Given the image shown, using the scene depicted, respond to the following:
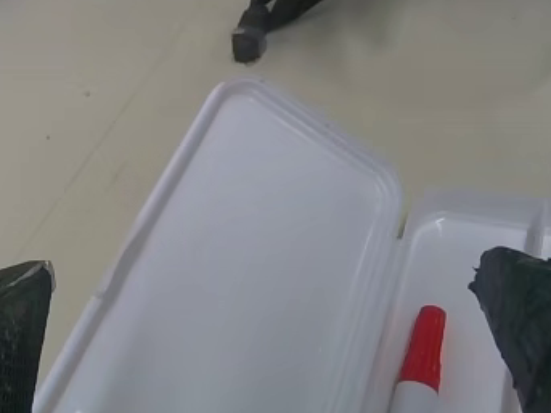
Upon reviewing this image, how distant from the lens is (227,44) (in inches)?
14.22

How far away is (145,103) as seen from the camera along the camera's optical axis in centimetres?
34.1

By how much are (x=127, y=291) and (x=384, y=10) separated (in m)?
0.239

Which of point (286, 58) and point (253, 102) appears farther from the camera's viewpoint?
point (286, 58)

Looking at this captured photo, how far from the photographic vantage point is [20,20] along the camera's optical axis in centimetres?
41.3

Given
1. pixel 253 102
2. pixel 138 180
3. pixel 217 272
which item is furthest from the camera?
pixel 138 180

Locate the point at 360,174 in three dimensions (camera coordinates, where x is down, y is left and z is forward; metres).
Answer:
(-0.012, -0.033, 0.254)

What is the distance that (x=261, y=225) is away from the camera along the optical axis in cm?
22.2

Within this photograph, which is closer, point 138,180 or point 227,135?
point 227,135

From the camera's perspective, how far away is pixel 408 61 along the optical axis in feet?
1.074

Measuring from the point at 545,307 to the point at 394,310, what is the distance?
0.499ft

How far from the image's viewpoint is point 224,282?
0.673 feet

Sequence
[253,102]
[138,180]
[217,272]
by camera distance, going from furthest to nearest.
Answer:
[138,180]
[253,102]
[217,272]

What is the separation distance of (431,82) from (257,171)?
0.416 feet

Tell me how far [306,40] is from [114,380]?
23.2 cm

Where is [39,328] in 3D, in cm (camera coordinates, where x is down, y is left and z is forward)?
(1.9, 3.6, 9.3)

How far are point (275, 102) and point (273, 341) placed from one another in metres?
0.092

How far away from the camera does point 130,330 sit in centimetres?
18.2

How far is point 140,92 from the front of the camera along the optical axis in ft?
1.141

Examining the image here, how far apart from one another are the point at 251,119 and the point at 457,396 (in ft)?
0.394

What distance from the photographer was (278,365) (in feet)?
0.669

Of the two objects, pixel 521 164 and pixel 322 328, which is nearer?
pixel 322 328

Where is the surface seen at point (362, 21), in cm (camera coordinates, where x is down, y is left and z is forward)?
(-10.0, -4.6, 35.2)
